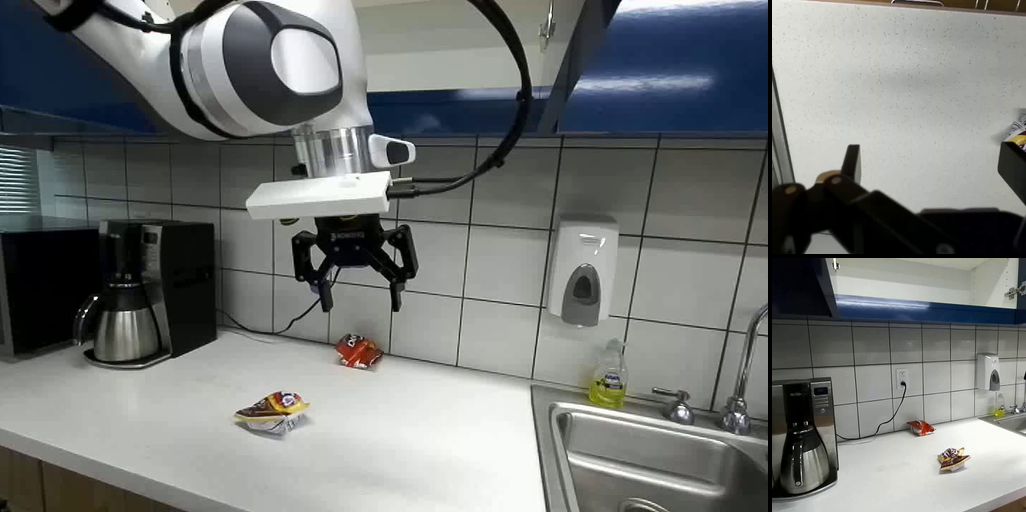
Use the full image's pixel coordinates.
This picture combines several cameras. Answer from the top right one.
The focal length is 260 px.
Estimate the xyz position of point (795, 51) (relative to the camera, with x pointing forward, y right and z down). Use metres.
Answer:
(0.448, -0.186, -0.135)

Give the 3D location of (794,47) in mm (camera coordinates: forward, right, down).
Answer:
(444, -185, -142)

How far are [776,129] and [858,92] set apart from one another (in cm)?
21.1

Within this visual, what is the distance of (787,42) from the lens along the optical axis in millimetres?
441

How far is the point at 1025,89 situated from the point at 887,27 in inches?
10.39

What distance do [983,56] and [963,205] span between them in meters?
0.373

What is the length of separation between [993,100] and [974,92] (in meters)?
0.038

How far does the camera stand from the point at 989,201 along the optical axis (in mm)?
630

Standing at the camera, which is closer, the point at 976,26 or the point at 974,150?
the point at 976,26

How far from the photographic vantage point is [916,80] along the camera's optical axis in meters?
0.468

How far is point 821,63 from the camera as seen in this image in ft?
1.508

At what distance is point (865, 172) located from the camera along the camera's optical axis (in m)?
0.603

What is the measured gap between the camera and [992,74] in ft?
1.494

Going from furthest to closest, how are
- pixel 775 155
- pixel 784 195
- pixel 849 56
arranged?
pixel 775 155 > pixel 849 56 > pixel 784 195

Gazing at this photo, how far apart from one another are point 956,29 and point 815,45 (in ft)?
0.785

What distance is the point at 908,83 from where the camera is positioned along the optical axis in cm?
47.3

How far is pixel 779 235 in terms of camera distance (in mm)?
79

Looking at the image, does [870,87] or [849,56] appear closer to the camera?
[849,56]

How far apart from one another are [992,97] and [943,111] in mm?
89

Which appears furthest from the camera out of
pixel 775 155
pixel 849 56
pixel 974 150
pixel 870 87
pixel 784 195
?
pixel 775 155

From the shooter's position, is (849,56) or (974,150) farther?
(974,150)

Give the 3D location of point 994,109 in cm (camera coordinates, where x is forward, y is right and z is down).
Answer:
(49.3, 17.8, -3.3)

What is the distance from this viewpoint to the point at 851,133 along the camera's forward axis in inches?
21.36
